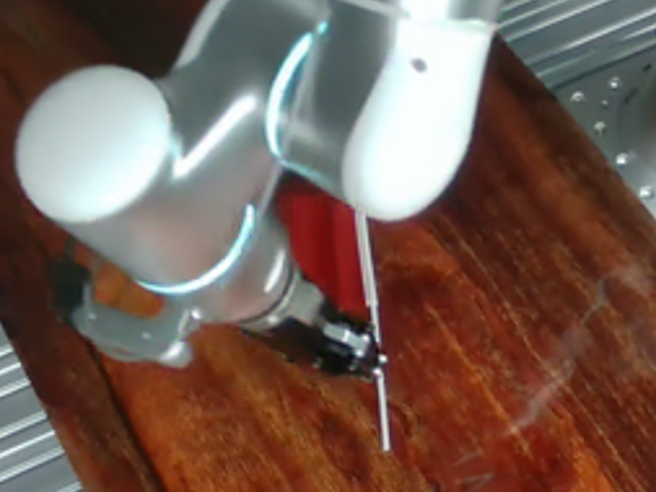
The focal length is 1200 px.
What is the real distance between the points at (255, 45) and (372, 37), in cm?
7.7
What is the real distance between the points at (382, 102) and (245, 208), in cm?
16.2
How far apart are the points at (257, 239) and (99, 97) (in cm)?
17.5
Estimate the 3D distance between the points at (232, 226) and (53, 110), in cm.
14.8
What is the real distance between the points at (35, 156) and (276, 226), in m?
0.212
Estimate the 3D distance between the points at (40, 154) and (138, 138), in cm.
5.2
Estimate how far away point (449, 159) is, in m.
0.696
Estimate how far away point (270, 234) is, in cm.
80.8
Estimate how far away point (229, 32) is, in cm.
68.6
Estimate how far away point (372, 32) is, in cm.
64.3
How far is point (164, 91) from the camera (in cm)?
66.9
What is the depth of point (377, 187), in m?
0.664
